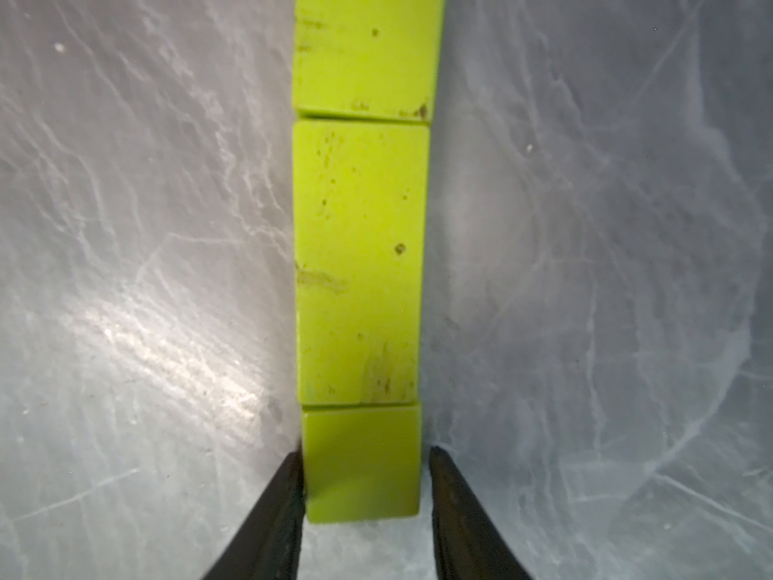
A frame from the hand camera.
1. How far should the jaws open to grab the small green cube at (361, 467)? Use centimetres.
About 3.0 centimetres
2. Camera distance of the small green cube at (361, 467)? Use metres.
About 0.083 metres
